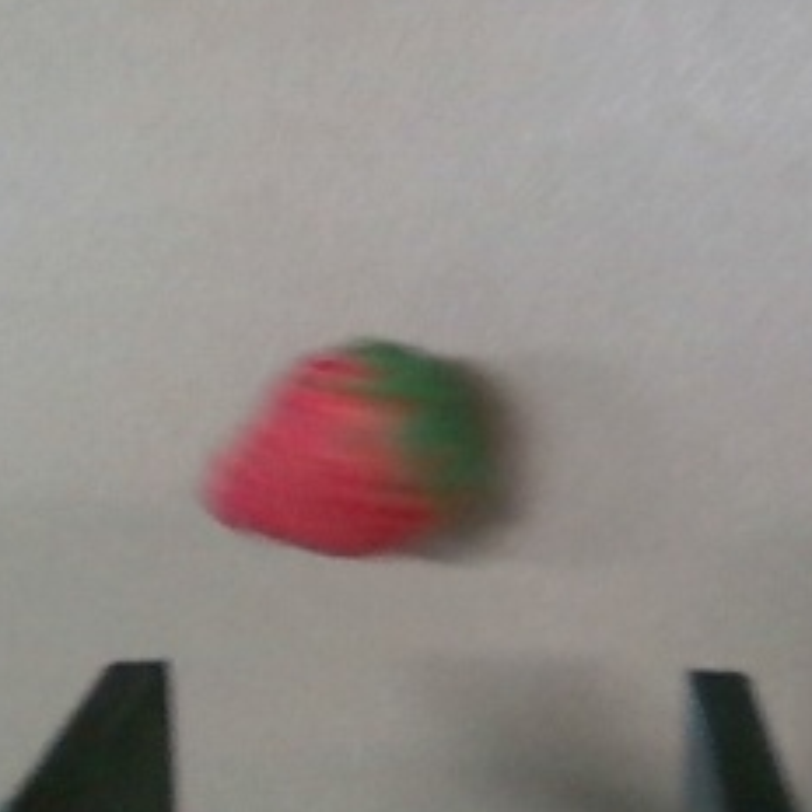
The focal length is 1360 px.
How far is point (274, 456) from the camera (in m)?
0.201
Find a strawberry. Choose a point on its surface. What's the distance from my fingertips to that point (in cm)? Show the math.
Where the fingertips would meet: at (434, 733), depth ≈ 16.4 cm
Strawberry: at (341, 453), depth ≈ 19.5 cm
Forward = object depth - fingertip depth = 19.5 - 16.4 = 3.1 cm
Right of the fingertips ≈ -1.5 cm
Down from the fingertips ≈ -2.9 cm
Distance = sqrt(forward^2 + right^2 + down^2) = sqrt(3.1^2 + (-1.5)^2 + (-2.9)^2) = 4.5 cm
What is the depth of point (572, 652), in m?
0.199
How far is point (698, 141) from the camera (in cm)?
19.2
